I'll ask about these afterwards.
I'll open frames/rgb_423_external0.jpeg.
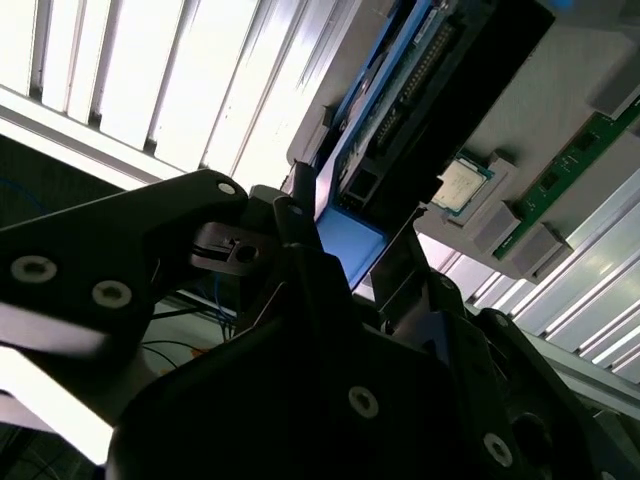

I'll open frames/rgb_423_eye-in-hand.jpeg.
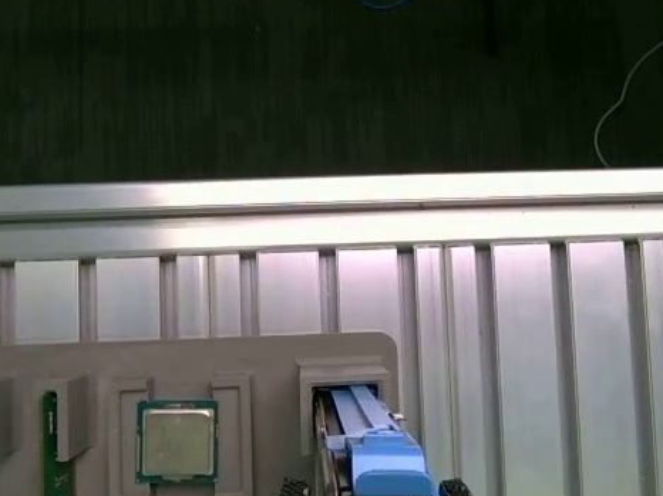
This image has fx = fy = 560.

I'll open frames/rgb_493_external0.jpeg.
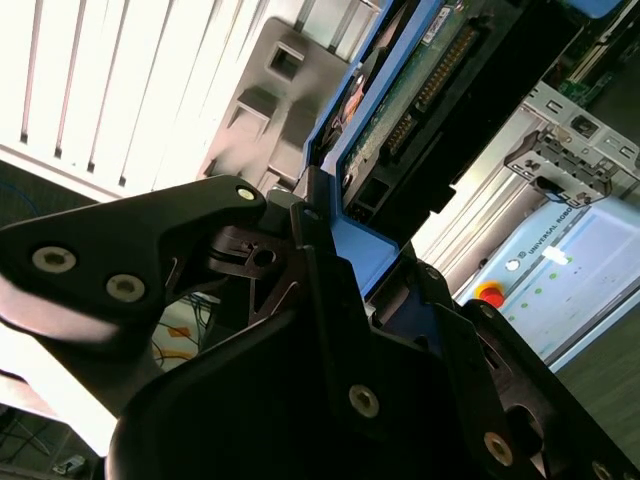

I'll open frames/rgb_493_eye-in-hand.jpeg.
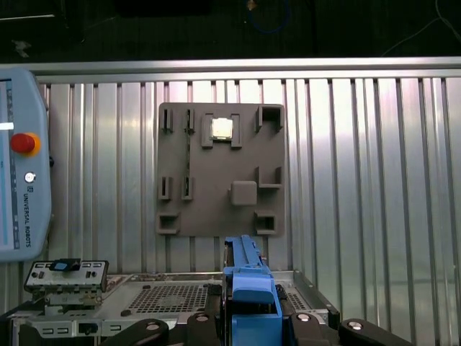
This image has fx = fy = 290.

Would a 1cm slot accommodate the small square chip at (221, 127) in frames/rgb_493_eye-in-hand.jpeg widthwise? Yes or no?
no
